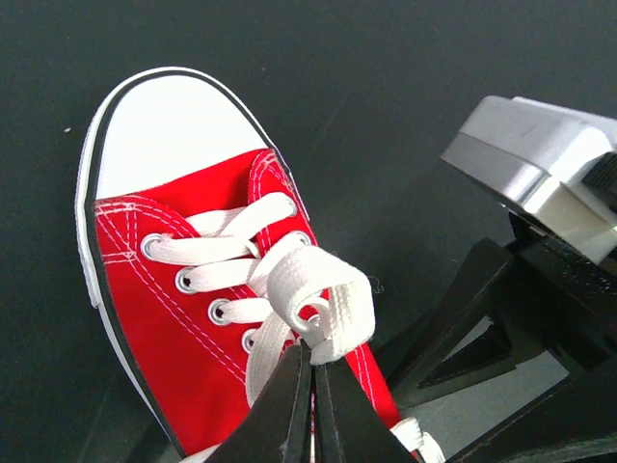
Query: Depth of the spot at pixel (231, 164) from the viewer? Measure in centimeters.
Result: 14.1 cm from the camera.
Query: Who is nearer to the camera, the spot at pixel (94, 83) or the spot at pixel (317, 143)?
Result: The spot at pixel (94, 83) is closest.
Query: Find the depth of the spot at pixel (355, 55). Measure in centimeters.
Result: 23.7 cm, roughly.
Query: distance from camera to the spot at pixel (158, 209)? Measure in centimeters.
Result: About 13.1 cm from the camera.
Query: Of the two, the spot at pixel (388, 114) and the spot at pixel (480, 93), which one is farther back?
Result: My answer is the spot at pixel (480, 93).
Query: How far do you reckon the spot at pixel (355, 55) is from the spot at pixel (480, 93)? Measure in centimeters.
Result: I'd say 10.0 cm.
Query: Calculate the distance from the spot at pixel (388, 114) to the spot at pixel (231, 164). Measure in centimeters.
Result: It's about 13.0 cm.
